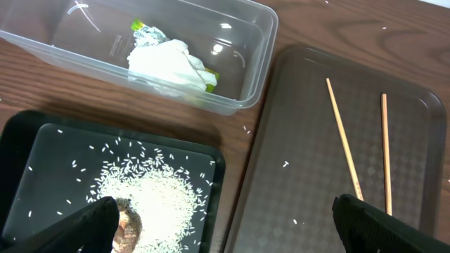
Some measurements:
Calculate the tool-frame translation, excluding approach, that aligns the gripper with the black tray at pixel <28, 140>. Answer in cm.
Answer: 26.4cm to the left, 7.8cm down.
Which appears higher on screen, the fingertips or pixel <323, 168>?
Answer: Pixel <323, 168>.
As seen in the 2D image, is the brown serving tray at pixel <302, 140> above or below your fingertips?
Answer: Above.
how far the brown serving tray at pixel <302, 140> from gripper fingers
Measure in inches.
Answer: 11.2in.
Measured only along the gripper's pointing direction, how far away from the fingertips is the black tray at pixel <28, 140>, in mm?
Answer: 191mm.
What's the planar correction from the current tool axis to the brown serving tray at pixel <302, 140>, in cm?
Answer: 11.9cm to the right, 10.3cm down.
